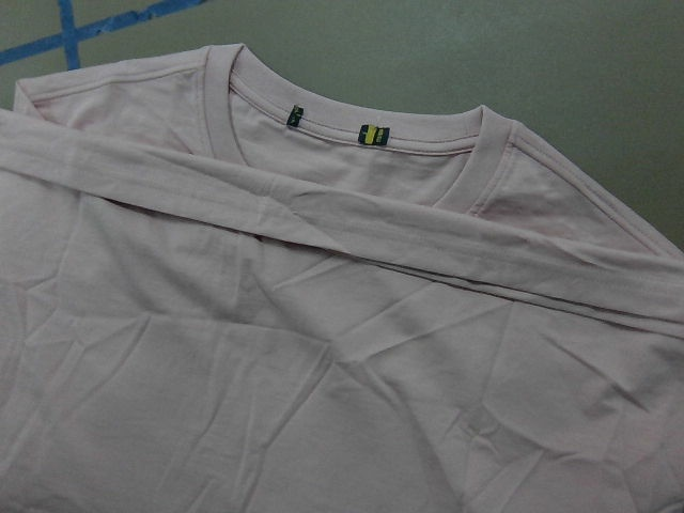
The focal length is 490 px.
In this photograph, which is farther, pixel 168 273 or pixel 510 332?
pixel 168 273

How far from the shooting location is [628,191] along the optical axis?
269 millimetres

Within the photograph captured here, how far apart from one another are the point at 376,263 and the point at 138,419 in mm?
174

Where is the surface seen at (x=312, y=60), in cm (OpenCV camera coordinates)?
(-1.9, -11.9, 30.2)

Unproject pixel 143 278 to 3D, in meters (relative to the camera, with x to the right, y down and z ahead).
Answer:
(-0.124, 0.015, 0.308)

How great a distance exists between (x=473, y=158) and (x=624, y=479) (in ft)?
0.617

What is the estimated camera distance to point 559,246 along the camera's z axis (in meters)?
0.271

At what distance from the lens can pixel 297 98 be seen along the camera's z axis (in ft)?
0.985

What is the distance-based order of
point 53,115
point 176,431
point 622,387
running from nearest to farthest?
1. point 622,387
2. point 176,431
3. point 53,115

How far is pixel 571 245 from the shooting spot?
0.884ft

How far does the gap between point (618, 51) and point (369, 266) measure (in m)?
0.184

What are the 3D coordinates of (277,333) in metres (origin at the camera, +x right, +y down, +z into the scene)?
(-0.039, 0.047, 0.292)

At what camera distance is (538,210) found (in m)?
0.275

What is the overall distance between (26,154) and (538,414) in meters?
0.356

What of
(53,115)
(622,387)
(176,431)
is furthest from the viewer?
(53,115)

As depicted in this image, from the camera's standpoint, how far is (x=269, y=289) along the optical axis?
295 mm

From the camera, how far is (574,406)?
26.4 centimetres

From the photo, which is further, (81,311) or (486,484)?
(81,311)

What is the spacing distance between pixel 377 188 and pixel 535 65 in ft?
0.373

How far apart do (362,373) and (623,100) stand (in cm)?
21.0

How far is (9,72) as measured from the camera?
0.335m

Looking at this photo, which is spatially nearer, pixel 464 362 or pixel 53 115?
pixel 464 362

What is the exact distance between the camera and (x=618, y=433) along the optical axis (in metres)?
0.259
